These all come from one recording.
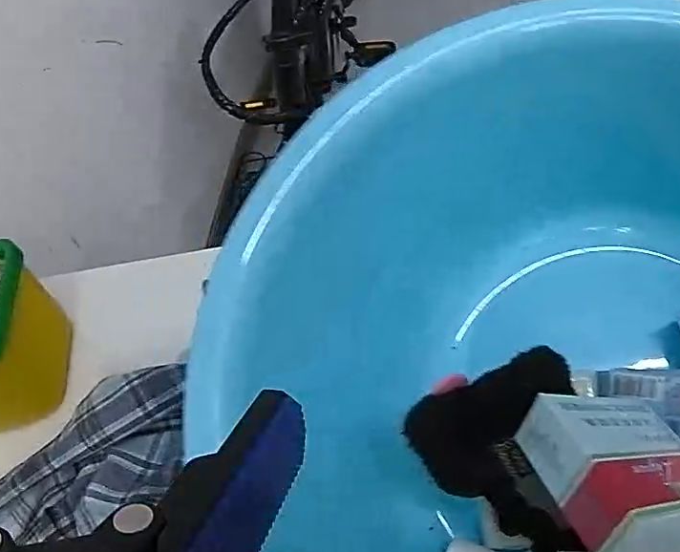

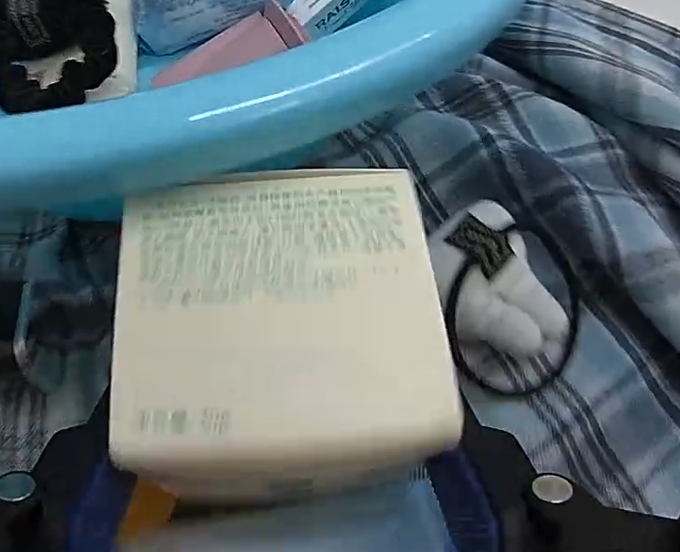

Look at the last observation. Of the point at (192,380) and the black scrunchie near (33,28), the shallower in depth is the point at (192,380).
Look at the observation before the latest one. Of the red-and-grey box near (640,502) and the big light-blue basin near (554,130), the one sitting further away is the big light-blue basin.
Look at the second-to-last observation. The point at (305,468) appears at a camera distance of 19 centimetres.
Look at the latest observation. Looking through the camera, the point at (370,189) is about 11 centimetres away.
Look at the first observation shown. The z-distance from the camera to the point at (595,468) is 16 centimetres.
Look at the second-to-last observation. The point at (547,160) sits 24 centimetres from the camera.
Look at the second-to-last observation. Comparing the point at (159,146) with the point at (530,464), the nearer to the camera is the point at (530,464).
